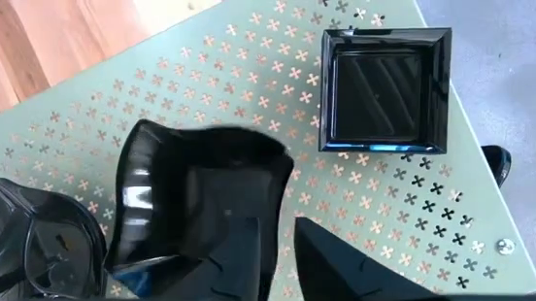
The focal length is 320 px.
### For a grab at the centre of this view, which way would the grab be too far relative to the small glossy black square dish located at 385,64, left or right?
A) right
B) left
B)

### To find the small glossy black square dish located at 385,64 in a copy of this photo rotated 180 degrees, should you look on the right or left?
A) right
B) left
B)

